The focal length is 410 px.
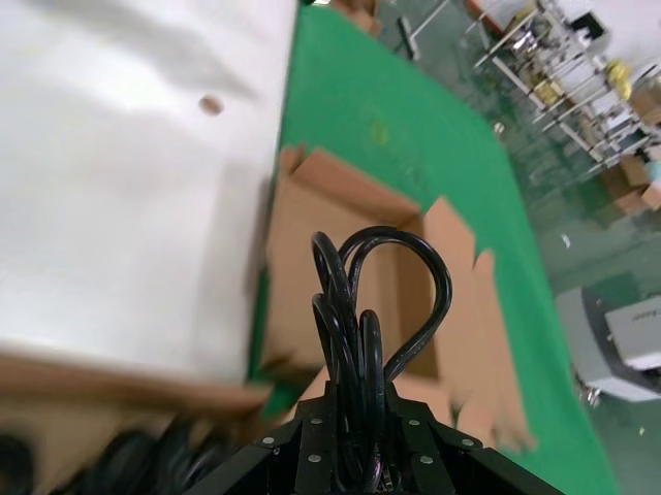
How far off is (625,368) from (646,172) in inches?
141.57

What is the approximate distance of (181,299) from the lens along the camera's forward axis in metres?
0.352

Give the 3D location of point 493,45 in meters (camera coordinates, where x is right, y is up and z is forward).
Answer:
(1.788, 2.277, 4.469)

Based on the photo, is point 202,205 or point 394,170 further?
point 394,170

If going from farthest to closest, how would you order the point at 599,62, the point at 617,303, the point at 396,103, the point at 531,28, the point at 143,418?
the point at 531,28
the point at 599,62
the point at 617,303
the point at 396,103
the point at 143,418

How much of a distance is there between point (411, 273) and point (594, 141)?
5.638 metres

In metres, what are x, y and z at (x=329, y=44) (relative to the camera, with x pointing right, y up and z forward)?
(-0.005, 0.365, 0.716)

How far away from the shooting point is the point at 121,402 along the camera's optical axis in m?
0.274

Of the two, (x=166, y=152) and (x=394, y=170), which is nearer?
(x=166, y=152)

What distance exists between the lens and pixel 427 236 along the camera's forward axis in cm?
52.2

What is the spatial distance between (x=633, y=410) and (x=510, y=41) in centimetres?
382.6

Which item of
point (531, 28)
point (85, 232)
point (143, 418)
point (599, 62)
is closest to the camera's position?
point (143, 418)

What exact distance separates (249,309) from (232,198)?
0.414 ft

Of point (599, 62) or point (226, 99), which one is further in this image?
point (599, 62)

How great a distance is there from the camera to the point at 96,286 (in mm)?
317

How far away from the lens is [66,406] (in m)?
0.264

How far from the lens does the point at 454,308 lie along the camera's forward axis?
0.544 meters

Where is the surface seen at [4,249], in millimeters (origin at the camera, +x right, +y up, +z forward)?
(-240, 1, 292)

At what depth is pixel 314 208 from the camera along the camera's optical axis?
0.490m

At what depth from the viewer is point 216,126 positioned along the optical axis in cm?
47.0

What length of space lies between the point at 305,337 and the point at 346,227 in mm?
168

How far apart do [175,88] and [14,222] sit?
0.233 m

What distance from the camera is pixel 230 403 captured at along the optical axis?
0.953 ft
